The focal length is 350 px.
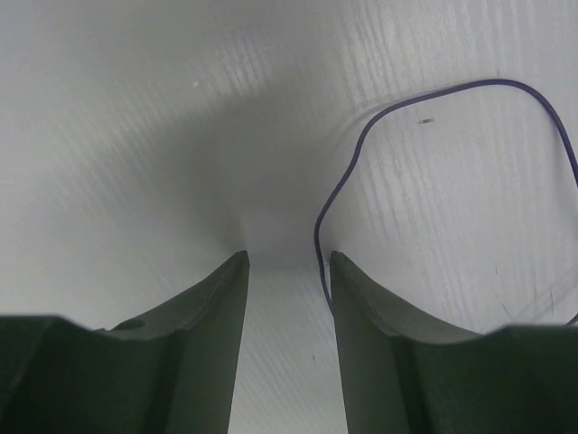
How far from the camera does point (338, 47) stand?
119 mm

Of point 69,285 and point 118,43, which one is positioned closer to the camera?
point 118,43

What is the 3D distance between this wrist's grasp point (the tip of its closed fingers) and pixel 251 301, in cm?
2.8

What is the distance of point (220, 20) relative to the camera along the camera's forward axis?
11.6 centimetres

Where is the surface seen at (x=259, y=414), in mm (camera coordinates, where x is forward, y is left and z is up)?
(193, 17, -106)

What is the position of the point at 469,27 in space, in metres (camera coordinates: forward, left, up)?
(0.115, -0.059, 0.064)

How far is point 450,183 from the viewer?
0.14 metres

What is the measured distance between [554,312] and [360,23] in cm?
15.2

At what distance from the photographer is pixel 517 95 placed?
123 millimetres

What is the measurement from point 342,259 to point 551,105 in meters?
0.09

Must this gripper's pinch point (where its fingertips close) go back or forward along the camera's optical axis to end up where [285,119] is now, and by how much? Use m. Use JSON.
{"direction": "back", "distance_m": 0.021}

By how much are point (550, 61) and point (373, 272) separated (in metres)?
0.10

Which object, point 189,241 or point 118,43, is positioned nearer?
point 118,43

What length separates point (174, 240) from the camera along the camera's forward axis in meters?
0.15

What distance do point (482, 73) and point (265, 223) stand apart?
9.6 centimetres

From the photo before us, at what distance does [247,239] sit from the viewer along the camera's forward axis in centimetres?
14.9

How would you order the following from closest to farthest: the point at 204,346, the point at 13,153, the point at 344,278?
1. the point at 204,346
2. the point at 344,278
3. the point at 13,153

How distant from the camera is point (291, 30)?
117 mm

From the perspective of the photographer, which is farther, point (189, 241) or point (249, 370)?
point (249, 370)

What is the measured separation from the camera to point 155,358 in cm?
5.2

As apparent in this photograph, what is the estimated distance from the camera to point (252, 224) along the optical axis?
5.75 inches

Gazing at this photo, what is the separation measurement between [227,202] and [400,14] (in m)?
0.09

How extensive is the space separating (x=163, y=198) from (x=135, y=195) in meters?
0.01

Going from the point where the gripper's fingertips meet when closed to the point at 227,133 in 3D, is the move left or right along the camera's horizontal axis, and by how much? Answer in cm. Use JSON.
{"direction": "left", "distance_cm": 2.2}

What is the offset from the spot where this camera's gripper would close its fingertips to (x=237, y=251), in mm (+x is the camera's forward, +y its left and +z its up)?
(2, 21, 5)

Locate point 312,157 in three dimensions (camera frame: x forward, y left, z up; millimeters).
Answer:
(134, -9, 24)

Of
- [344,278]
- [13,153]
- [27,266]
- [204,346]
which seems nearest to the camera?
[204,346]
